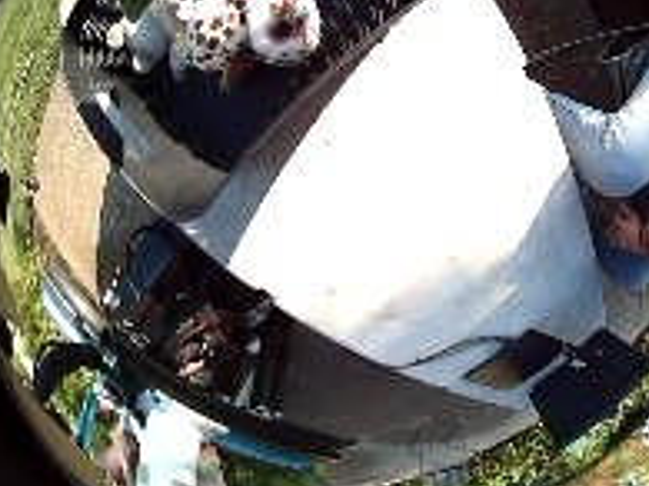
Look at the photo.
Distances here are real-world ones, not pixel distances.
distance from the spot at pixel column 184, row 161 to the spot at pixel column 464, row 344: 25.3 in
nearer item, the spot at pixel column 201, row 154 vs the spot at pixel column 540, row 317: the spot at pixel column 201, row 154
the spot at pixel column 464, row 344/the spot at pixel column 387, row 51 farther from lens: the spot at pixel column 464, row 344
